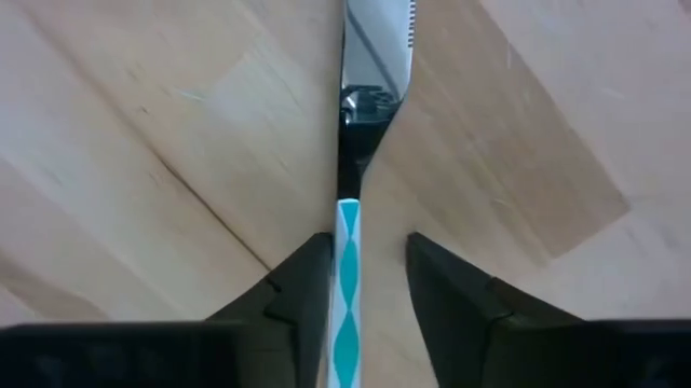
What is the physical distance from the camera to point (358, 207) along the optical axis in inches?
3.67

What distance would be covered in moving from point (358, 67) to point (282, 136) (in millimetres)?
25

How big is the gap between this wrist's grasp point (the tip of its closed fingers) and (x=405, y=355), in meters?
0.04

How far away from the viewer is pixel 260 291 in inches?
2.73

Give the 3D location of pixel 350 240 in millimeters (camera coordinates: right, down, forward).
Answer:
(2, 13, 94)

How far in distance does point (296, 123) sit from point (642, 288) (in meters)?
0.11

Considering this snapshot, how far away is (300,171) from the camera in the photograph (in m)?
0.09

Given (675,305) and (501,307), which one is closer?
(501,307)

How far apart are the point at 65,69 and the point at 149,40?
23 millimetres

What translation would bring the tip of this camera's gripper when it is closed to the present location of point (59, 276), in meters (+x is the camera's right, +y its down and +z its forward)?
(-0.102, 0.009, 0.003)

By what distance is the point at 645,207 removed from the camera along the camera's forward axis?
0.307 feet

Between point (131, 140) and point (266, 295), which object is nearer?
point (266, 295)

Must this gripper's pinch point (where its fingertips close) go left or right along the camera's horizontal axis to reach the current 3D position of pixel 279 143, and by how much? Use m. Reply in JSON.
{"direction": "left", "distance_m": 0.027}

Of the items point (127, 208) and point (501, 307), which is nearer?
point (501, 307)

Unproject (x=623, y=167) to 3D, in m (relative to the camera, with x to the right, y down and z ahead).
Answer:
(0.073, -0.006, 0.090)

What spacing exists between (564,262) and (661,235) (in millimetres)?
27

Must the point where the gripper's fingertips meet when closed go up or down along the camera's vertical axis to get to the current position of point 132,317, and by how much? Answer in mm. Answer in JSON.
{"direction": "down", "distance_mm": 24}

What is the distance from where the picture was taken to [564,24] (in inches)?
3.15

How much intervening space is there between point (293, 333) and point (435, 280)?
0.04 meters

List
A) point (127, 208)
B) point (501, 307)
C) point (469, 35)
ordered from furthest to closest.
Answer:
point (127, 208), point (469, 35), point (501, 307)

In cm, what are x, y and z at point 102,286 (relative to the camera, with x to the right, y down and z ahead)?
(-7.8, 3.1, 11.3)

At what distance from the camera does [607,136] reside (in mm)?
87

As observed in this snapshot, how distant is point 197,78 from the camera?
0.277 feet

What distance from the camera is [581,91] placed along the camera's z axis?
0.276 ft

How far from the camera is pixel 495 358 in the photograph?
57 mm

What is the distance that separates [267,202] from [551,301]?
89 millimetres

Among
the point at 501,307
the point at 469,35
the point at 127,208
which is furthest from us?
the point at 127,208
